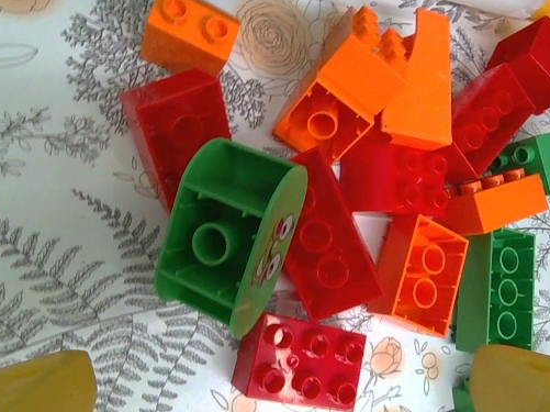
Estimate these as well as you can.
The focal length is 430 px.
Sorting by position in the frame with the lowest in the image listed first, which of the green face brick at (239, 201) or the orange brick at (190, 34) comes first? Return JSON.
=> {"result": "the green face brick"}
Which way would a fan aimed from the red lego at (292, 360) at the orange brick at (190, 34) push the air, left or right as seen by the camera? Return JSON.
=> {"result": "left"}
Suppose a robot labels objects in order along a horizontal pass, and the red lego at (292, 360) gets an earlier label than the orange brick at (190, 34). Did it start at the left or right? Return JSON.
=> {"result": "right"}
